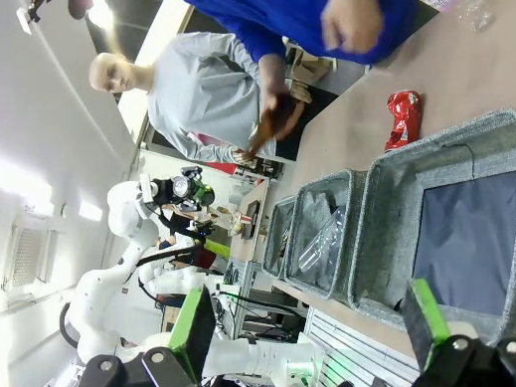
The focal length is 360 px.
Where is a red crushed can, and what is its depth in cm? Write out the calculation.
Pixel: (405, 103)
Opposite edges: (393, 120), (420, 122)
Apparent span = sqrt((420 - 393)^2 + (122 - 120)^2) = 27 px
Actual span: about 4.7 cm
Depth = focal length * actual span / apparent span = 360 * 4.7 / 27 = 62.7 cm
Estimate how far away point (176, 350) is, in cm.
10.7
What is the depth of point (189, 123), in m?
1.272
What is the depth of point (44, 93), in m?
2.307
